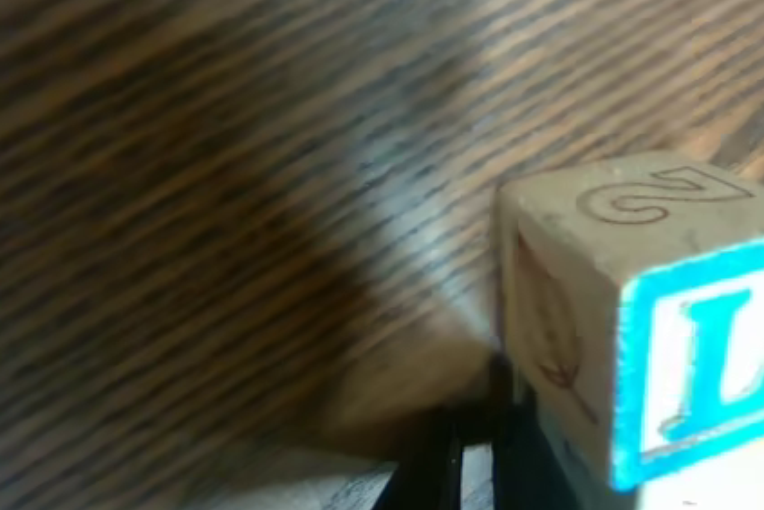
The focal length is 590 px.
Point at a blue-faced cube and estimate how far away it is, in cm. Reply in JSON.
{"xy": [670, 264], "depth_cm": 5.9}
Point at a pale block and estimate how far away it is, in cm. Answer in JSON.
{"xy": [719, 507], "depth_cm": 7.6}
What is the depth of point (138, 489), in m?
0.079
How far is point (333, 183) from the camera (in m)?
0.073
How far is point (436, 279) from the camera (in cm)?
8.4
